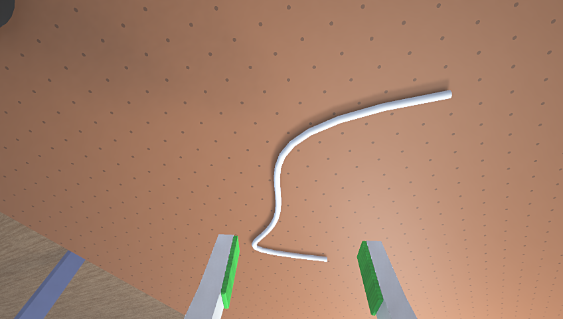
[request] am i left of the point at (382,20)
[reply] Yes.
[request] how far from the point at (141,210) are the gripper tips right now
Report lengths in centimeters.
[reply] 25.9
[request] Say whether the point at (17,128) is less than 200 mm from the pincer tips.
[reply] No.
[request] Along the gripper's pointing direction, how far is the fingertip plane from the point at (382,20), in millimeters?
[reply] 119
